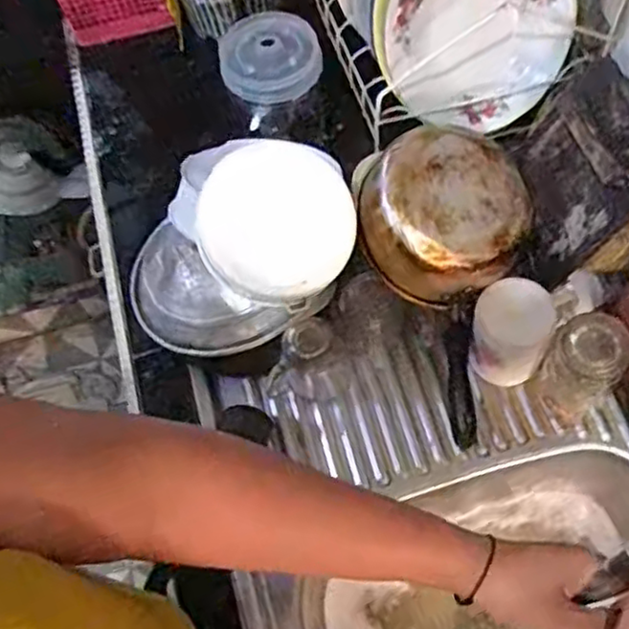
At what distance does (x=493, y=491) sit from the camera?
77.7 centimetres

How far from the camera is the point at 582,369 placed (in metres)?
0.619

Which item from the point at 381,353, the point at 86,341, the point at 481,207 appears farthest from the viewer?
the point at 86,341

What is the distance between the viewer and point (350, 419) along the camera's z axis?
74.0 cm

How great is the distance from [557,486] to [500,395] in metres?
0.153

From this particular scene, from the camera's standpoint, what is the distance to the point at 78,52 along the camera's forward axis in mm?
1103

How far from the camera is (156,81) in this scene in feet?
3.673

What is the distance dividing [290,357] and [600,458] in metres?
0.390

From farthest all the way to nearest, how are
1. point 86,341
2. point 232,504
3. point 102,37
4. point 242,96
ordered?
point 86,341 > point 102,37 > point 242,96 > point 232,504

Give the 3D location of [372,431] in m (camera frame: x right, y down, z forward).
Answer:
(0.066, 0.130, 0.734)

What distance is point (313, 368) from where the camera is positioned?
0.738 metres

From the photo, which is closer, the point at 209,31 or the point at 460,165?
the point at 460,165

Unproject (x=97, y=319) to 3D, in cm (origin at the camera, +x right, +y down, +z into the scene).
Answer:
(-55.3, 1.8, 180.9)

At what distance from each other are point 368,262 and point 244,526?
34.6 cm

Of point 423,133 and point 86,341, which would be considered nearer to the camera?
point 423,133

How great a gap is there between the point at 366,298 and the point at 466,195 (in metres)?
0.145

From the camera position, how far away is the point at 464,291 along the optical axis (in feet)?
2.253

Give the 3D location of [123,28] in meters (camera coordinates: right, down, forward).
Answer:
(-0.275, -0.418, 1.066)

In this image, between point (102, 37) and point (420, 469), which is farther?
point (102, 37)

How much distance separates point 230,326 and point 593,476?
1.509 ft

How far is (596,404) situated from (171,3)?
30.86 inches

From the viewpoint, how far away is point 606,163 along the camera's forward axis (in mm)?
619

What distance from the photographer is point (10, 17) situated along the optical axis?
3.862 feet
